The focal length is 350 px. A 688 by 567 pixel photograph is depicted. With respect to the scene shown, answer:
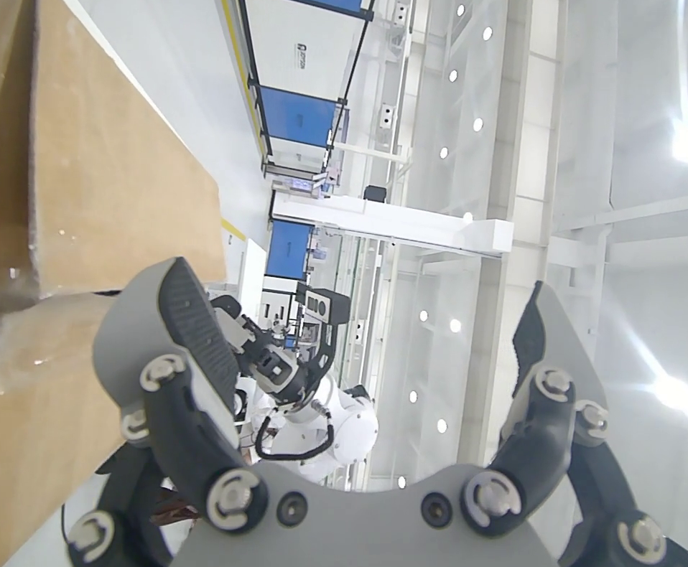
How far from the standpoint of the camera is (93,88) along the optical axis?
0.148m

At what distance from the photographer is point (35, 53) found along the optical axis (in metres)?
0.112

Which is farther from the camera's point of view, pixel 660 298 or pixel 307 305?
pixel 660 298

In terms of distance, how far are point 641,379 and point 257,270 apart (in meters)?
3.993

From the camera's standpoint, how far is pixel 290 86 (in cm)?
384.9

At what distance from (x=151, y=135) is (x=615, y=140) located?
515.8cm

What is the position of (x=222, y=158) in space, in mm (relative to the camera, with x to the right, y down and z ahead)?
(-1223, -1260, 3441)

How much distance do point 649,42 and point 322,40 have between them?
12.010ft

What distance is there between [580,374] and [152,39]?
2.281 metres

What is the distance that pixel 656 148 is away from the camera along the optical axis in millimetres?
3277

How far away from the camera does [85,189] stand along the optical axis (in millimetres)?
138

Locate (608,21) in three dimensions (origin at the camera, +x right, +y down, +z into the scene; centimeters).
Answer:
(331.5, -330.2, 373.9)

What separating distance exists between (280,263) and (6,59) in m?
7.029

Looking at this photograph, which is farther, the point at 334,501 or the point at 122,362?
the point at 122,362

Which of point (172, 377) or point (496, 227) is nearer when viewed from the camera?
point (172, 377)

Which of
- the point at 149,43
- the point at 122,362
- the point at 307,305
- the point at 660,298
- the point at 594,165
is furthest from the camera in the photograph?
the point at 594,165

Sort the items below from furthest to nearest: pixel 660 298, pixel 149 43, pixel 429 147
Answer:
1. pixel 429 147
2. pixel 660 298
3. pixel 149 43

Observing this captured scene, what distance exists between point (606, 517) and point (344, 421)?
0.402 m

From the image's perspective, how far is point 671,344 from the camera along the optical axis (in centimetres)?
308.4

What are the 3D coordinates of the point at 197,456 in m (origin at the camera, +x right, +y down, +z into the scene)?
(-0.030, 0.036, 0.073)

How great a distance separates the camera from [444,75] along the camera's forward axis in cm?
640.3

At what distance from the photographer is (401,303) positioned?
6.878 m

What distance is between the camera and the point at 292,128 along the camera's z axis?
4.799 metres
